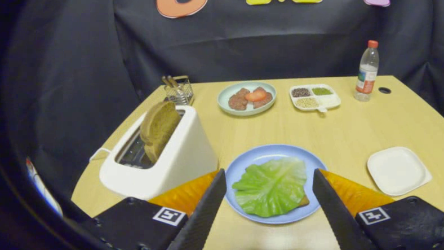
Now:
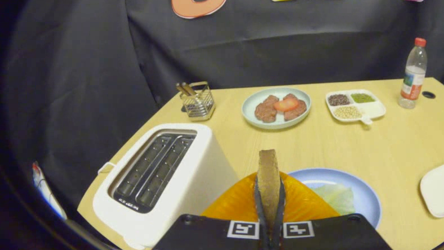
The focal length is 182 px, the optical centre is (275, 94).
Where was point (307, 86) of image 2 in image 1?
[275, 81]
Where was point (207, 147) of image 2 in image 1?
[192, 124]
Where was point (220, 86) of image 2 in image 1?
[198, 80]
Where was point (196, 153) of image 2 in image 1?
[184, 127]
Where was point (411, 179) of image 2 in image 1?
[360, 158]
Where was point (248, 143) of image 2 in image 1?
[222, 126]
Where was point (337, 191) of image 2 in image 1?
[293, 162]
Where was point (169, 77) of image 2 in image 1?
[151, 72]
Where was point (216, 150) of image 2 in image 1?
[198, 127]
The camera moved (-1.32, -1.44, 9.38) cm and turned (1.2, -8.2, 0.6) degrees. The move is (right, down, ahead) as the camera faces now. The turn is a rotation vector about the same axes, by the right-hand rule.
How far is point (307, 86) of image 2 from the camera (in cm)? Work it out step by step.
Same point in image 1: (275, 81)
Lens distortion: small
Corrected for the turn = (275, 81) rotated by (-1.2, 8.2, -0.6) degrees = (301, 85)
Disparity in x = 301 - 307 = -6 px, too small to triangulate
Estimated depth ≈ 67.1 cm
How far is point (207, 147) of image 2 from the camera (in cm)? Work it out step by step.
Same point in image 1: (192, 124)
Lens distortion: too large to triangulate
Estimated depth ≈ 19.4 cm
